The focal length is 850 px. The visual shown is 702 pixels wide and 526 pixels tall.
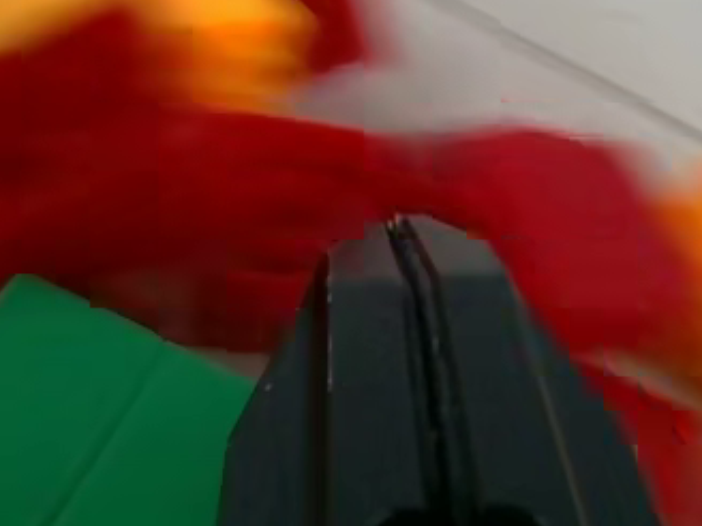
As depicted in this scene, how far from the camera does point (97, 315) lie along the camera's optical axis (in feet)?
0.343

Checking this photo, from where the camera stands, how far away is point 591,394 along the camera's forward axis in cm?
6.8

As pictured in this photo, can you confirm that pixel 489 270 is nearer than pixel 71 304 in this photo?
Yes

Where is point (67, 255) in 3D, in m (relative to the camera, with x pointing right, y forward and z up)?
(-0.038, 0.114, 0.001)

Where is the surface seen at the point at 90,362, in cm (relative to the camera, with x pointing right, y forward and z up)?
(-3.1, 10.1, -1.2)

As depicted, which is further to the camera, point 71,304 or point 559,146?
point 559,146

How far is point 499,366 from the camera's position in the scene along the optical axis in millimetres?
66

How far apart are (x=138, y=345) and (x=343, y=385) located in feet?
0.158

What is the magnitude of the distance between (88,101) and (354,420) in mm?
74

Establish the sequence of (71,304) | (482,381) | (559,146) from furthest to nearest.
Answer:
(559,146) > (71,304) > (482,381)

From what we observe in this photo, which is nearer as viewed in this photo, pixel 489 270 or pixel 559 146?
pixel 489 270

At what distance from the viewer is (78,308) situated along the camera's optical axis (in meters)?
0.105

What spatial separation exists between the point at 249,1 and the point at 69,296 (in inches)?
2.23

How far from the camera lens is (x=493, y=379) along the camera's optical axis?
0.215 feet

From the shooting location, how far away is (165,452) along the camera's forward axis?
9.7 centimetres

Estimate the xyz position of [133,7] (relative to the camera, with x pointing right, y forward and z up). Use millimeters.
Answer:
(-31, 119, 37)

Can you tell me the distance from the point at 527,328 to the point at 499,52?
14.4 cm

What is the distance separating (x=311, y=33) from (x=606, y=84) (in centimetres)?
8.8

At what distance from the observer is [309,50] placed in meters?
0.150

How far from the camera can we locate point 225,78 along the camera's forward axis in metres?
0.125

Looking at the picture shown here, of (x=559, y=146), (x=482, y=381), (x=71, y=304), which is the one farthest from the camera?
(x=559, y=146)

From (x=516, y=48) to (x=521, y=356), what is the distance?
0.498 feet

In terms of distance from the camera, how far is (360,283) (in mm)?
72
